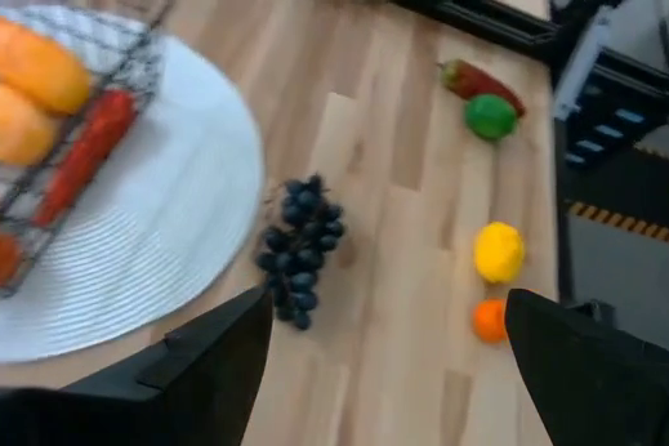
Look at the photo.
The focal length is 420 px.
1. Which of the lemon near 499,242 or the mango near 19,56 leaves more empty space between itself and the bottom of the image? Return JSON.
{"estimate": "the mango"}
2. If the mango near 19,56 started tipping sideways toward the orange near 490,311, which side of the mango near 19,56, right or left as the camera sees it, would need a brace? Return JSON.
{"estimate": "right"}
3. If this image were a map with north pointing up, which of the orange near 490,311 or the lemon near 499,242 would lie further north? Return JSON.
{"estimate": "the lemon"}
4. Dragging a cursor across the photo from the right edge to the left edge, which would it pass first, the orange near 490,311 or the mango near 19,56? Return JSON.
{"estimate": "the orange"}
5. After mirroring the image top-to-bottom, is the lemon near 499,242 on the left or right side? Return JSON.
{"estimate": "right"}
